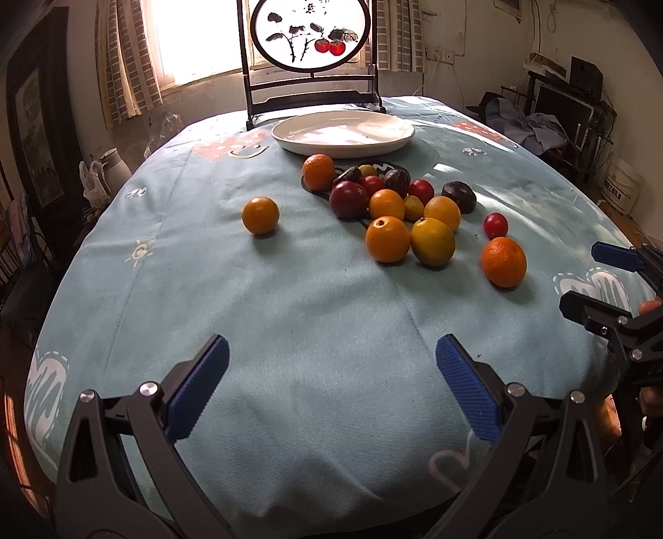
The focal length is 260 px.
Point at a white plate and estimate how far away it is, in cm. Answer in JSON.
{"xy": [335, 133], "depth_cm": 44.7}
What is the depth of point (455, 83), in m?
1.07
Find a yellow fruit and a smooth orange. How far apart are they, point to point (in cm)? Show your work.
Yellow fruit: pixel (434, 242), depth: about 19.0 cm
Smooth orange: pixel (388, 234), depth: about 19.5 cm
Difference across the image: about 3.8 cm
Depth difference = 19.5 - 19.0 = 0.5 cm
Total distance = sqrt(difference across the image^2 + depth difference^2) = sqrt(3.8^2 + 0.5^2) = 3.8 cm
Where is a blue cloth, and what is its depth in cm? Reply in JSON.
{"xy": [332, 423], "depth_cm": 11.7}
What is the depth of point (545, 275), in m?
0.18
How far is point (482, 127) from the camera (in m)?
0.52
